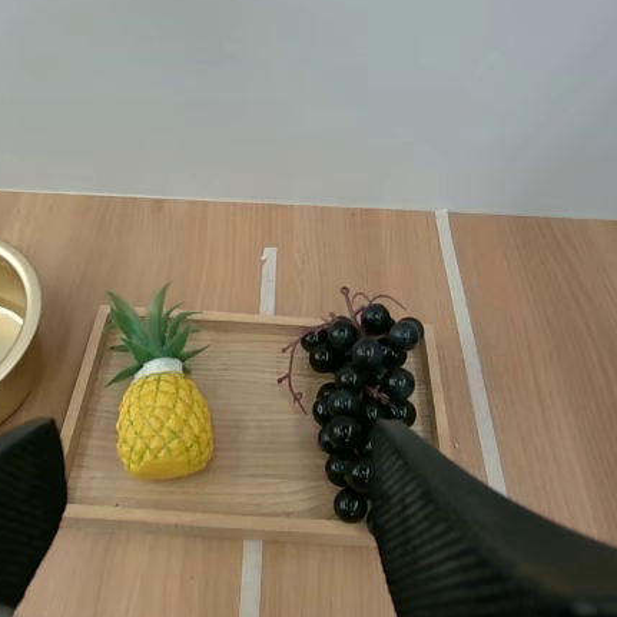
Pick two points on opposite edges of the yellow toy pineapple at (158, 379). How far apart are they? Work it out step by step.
True size ≈ 12.3 cm
Edge pixels: (152, 301), (166, 479)
Apparent size = sqrt((166 - 152)^2 + (479 - 301)^2) = 179 px
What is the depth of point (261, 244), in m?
0.507
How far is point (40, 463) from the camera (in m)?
0.105
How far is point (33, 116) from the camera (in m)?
0.470
